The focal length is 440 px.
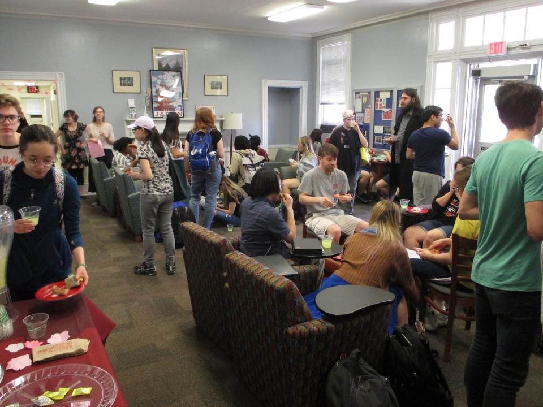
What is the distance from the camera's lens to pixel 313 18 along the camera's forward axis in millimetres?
7859

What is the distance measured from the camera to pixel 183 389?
2520 millimetres

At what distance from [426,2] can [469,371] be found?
20.3 ft

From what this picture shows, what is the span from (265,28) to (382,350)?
787 cm

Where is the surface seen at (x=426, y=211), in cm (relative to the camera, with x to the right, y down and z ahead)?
(135, 7, 384)

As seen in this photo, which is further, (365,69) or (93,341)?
(365,69)

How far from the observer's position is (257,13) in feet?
24.6

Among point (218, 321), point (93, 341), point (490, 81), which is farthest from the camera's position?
point (490, 81)

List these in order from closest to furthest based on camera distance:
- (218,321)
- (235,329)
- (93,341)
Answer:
(93,341) < (235,329) < (218,321)

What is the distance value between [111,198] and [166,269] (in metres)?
2.56

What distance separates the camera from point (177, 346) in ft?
9.79

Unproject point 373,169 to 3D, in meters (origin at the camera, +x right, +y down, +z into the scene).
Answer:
(1.78, -0.59, 7.66)

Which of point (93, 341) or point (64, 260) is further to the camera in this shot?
point (64, 260)

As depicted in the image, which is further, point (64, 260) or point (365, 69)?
point (365, 69)

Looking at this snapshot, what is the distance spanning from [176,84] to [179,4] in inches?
73.1

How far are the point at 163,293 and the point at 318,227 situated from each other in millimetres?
1473

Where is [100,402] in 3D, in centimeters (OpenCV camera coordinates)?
(-48, 56, 124)

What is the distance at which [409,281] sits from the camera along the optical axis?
254 cm

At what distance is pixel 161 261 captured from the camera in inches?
182

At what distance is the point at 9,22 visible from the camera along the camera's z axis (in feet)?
23.3

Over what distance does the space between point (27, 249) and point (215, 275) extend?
3.63 ft

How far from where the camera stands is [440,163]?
16.0ft

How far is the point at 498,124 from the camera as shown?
6453 millimetres
